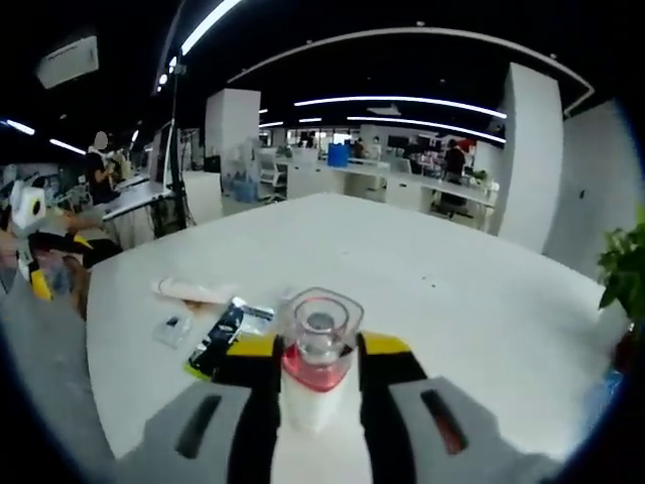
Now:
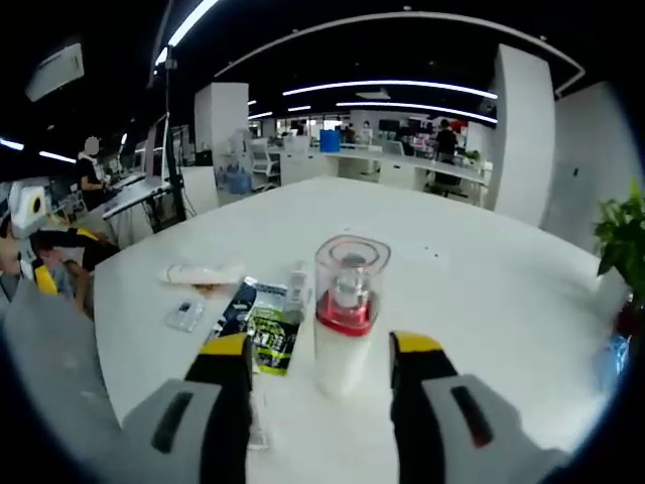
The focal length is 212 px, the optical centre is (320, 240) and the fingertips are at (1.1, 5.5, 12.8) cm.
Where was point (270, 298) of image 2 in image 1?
[256, 323]
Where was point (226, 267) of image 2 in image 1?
[216, 286]
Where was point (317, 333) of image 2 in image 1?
[286, 379]
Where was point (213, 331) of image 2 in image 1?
[197, 350]
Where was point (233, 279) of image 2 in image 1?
[221, 299]
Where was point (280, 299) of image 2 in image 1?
[266, 325]
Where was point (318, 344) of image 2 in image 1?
[288, 387]
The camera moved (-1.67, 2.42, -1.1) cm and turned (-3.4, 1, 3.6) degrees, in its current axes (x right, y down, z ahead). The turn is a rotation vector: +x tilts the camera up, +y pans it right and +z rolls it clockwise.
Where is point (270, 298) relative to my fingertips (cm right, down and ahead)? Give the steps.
Same point in image 1: (256, 323)
Lens distortion: too large to triangulate
Estimated depth ~ 30.3 cm
Right of the camera ~ -7.5 cm
Down from the camera ~ 8.7 cm
From the fingertips = (right, down, depth) - fingertips = (-7.5, 8.7, 30.3) - (1.1, 5.5, 12.8) = (-8.6, 3.2, 17.5) cm
Would the fingertips close on that exact spot? no
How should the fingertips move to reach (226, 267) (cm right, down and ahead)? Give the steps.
Same point in image 1: (216, 286)
Lens distortion: too large to triangulate
Estimated depth ~ 33.3 cm
Right of the camera ~ -16.0 cm
Down from the camera ~ 4.6 cm
From the fingertips = (right, down, depth) - fingertips = (-16.0, 4.6, 33.3) - (1.1, 5.5, 12.8) = (-17.1, -0.9, 20.5) cm
Would the fingertips close on that exact spot? no
